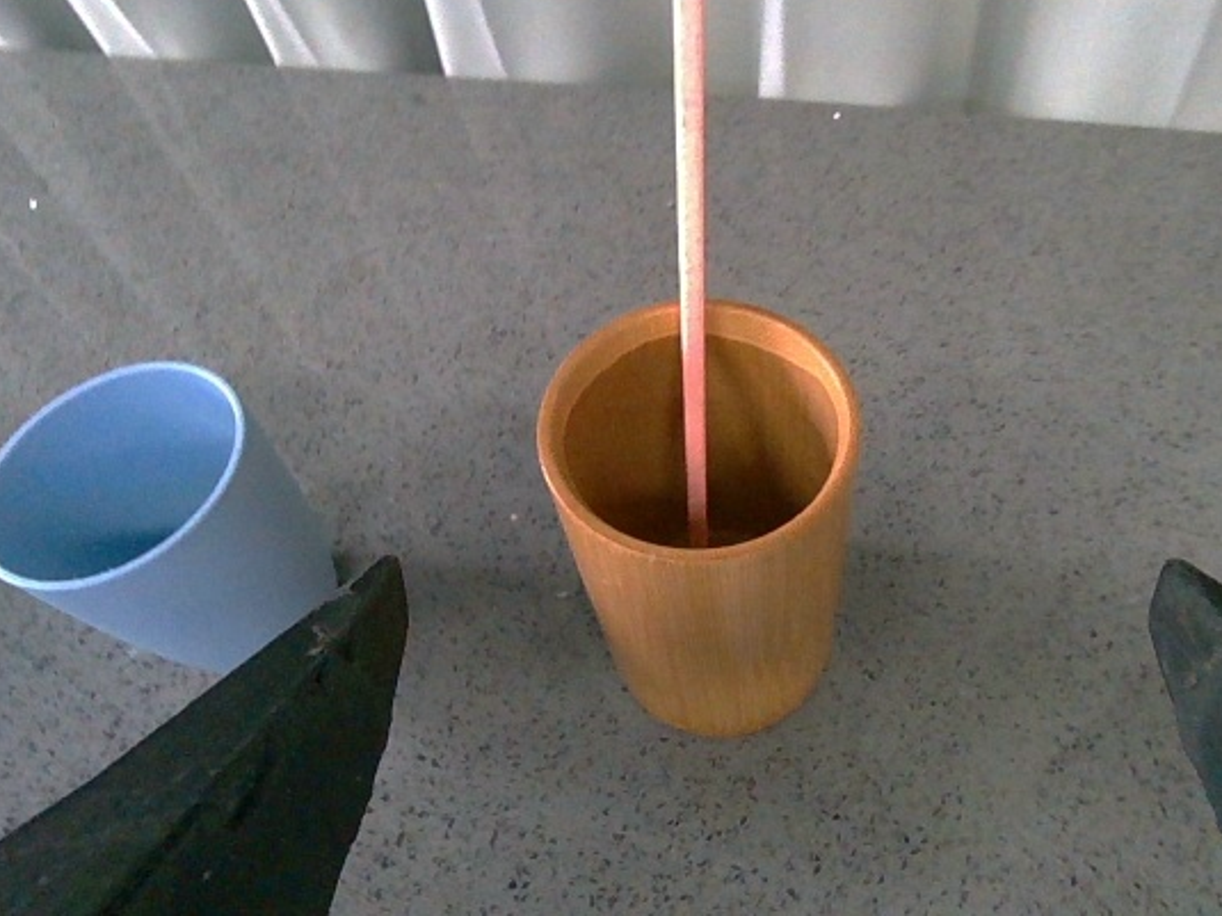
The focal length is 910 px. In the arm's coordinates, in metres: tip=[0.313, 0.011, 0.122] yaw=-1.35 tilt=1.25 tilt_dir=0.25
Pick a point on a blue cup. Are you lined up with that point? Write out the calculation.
Blue cup: at (140, 505)
Spot straight below the gripper: below the picture
Offset right in the picture: about -0.212 m
Offset up in the picture: about 0.123 m
Picture right, in the arm's axes = (cos(yaw), sin(yaw)) = (cos(-1.35), sin(-1.35)) = (0.219, -0.976)
Picture up, in the arm's axes = (-sin(yaw), cos(yaw)) = (0.976, 0.219)
Move = offset right * picture right + offset up * picture up = -0.212 * (0.219, -0.976) + 0.123 * (0.976, 0.219) = (0.074, 0.234) m
Goal = tip + move = (0.313, 0.011) + (0.074, 0.234) = (0.387, 0.245) m
Length of the move = sqrt(0.074^2 + 0.234^2) = 0.245 m
Lined up (within 0.02 m)? 0.245 >= 0.02, so no
